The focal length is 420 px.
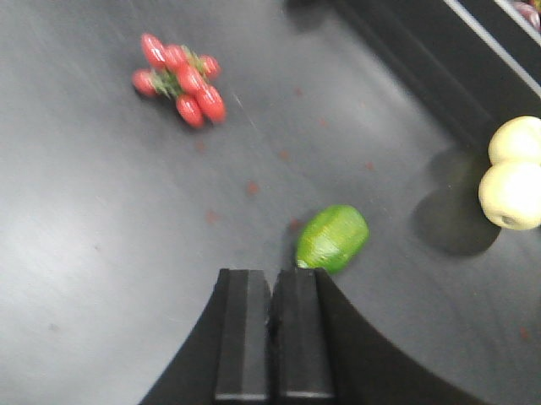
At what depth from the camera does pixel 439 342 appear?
414 millimetres

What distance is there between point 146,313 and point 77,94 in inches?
8.27

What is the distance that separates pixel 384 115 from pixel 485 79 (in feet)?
0.643

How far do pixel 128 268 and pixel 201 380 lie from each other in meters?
0.281

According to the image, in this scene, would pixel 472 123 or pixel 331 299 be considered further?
pixel 472 123

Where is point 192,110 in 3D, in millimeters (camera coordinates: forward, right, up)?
(399, -74, 74)

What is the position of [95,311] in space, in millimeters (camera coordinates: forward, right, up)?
(306, -128, -91)

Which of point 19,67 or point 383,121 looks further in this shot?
point 383,121

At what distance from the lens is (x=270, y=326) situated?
3.48 inches

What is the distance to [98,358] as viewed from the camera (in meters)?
0.293

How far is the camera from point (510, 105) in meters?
0.618

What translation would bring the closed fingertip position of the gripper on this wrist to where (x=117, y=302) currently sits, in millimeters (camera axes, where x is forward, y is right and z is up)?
(195, -115, -57)

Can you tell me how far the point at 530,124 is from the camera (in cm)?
54.6

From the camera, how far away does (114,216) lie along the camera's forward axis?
0.345 m

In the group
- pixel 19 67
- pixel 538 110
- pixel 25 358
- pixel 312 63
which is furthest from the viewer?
pixel 538 110

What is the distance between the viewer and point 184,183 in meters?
0.385

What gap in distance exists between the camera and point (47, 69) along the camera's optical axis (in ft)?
1.261

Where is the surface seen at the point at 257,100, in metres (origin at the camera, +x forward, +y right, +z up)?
(0.471, -0.014, 0.098)

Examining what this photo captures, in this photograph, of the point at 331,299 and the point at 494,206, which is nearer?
the point at 331,299

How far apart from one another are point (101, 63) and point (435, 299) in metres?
0.415

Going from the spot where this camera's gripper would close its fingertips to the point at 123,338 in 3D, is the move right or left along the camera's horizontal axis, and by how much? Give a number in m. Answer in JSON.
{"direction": "left", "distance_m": 0.107}

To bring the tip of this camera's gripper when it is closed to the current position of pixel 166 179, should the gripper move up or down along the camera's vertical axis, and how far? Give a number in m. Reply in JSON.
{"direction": "up", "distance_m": 0.037}

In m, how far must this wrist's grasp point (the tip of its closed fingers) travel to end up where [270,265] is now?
0.263

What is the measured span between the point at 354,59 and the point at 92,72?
1.135ft

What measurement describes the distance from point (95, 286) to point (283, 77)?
32.1 cm

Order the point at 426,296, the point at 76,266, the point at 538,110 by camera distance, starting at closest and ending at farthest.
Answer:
the point at 76,266 < the point at 426,296 < the point at 538,110

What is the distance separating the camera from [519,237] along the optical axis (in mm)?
540
